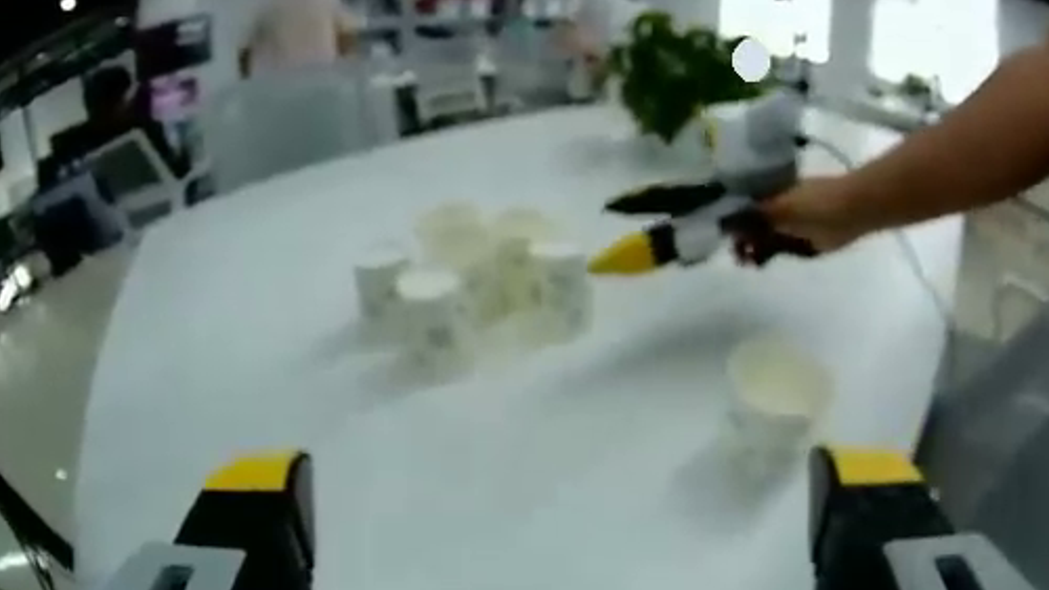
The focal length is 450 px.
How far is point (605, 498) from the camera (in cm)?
26.3
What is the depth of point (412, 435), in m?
0.31
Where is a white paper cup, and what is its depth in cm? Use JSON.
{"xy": [435, 341], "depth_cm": 34.0}
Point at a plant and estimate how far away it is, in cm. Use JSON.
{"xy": [674, 72], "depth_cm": 69.0}
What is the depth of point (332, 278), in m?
0.51
